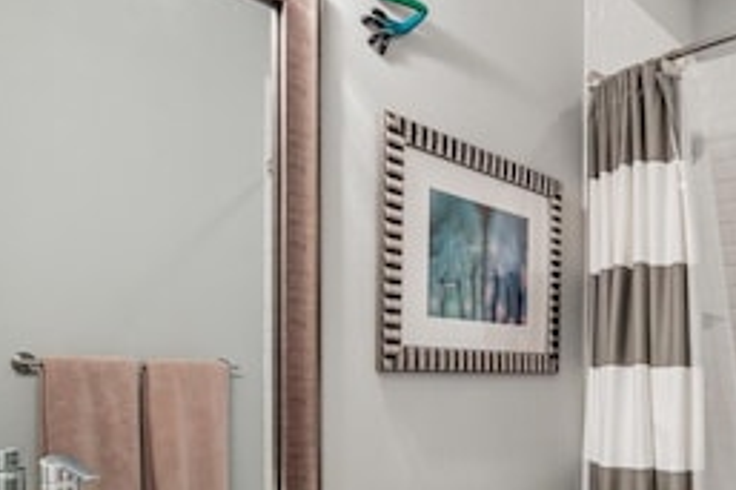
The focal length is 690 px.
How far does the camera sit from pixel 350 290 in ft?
4.45

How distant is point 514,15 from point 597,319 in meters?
0.77

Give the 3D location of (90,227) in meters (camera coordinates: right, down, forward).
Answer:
(-0.35, -0.01, 1.11)

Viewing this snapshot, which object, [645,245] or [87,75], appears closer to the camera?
[87,75]

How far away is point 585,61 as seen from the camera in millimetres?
1958

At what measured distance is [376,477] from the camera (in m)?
1.33

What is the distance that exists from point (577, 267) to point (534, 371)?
0.36m

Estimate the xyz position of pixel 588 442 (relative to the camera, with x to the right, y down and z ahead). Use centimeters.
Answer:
(55, 50, 163)

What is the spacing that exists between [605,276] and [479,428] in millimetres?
524

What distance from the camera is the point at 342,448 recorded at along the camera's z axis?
129cm

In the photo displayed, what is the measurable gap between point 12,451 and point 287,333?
0.40 meters

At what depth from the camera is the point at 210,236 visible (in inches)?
47.4

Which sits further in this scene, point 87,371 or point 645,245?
point 645,245

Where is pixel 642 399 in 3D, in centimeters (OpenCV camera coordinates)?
(66, 37, 154)

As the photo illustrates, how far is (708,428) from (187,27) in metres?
1.35

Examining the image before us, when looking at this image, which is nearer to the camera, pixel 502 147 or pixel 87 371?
pixel 87 371

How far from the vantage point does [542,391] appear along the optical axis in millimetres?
1699

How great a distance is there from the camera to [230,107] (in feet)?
4.14

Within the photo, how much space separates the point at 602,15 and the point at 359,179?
3.57ft

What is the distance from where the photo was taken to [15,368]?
40.4 inches

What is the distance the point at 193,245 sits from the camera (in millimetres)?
1185
